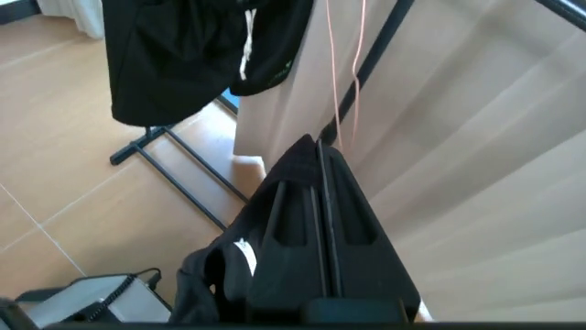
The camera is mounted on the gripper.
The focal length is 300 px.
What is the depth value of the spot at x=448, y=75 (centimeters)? 58.9 cm
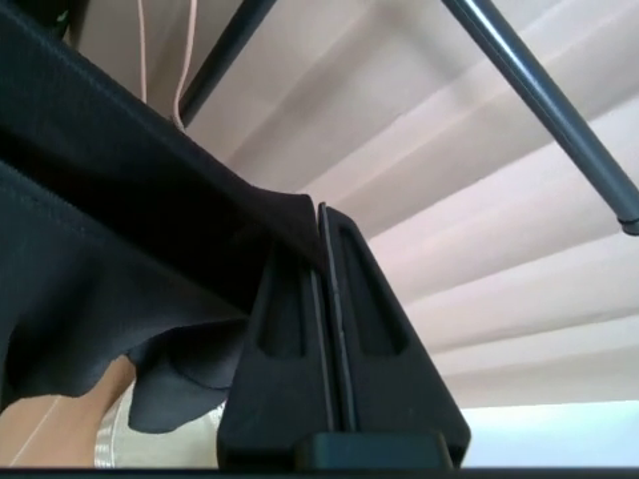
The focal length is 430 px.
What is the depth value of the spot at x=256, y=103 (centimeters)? 63.5 cm
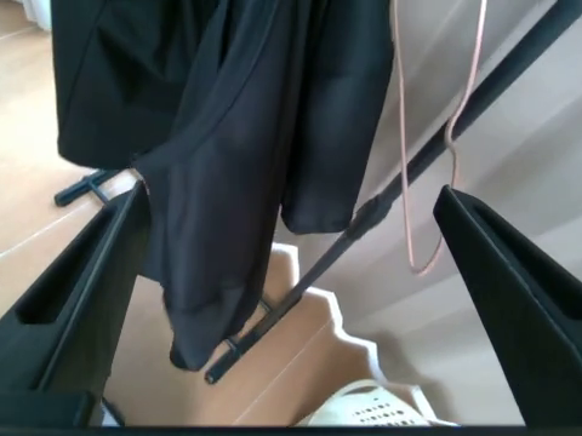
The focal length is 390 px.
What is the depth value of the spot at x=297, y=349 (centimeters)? 116.2 cm
